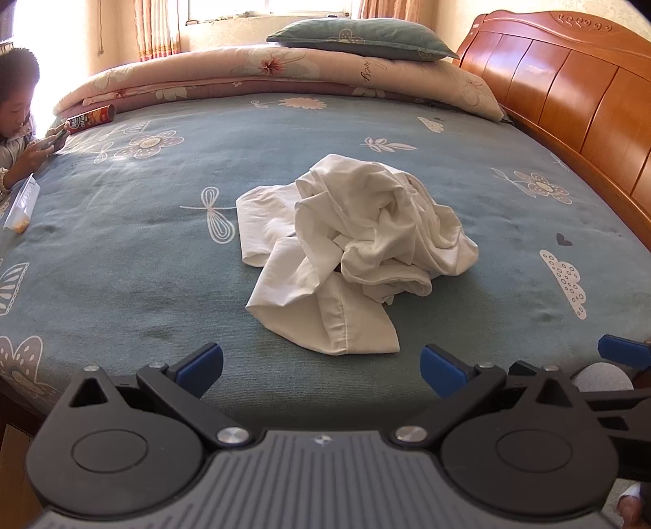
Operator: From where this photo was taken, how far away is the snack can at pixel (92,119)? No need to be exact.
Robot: The snack can at pixel (92,119) has a depth from the camera of 740 millimeters.
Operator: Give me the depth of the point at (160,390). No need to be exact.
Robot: The point at (160,390) sits 72 millimeters from the camera.
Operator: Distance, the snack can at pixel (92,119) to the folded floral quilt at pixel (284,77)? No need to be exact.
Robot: Straight-line distance, the snack can at pixel (92,119) to the folded floral quilt at pixel (284,77): 719 millimeters.
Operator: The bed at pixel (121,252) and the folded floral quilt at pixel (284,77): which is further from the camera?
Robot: Between the bed at pixel (121,252) and the folded floral quilt at pixel (284,77), the more distant from the lens is the folded floral quilt.
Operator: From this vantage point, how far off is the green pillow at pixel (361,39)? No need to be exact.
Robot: From the viewpoint of this photo, the green pillow at pixel (361,39) is 870 millimeters away.
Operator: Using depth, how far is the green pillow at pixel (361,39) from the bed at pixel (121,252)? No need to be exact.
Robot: Measured point to point, the green pillow at pixel (361,39) and the bed at pixel (121,252) are 1083 millimeters apart.
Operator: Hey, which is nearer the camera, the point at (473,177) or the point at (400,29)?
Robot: From the camera's viewpoint, the closer of the point at (473,177) and the point at (400,29) is the point at (473,177).
